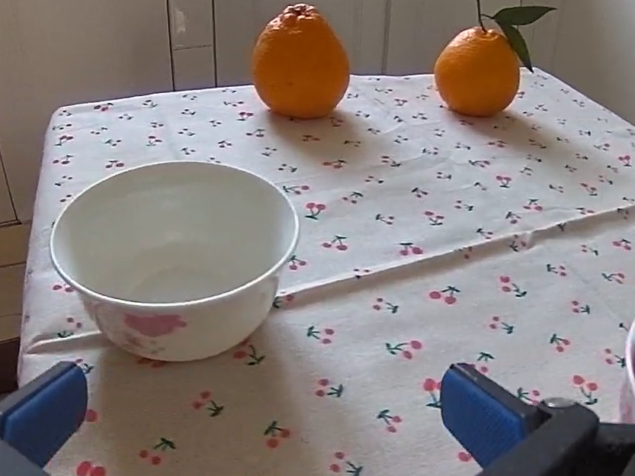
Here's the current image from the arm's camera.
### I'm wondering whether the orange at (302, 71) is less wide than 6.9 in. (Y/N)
Y.

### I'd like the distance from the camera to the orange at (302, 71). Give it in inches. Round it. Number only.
17

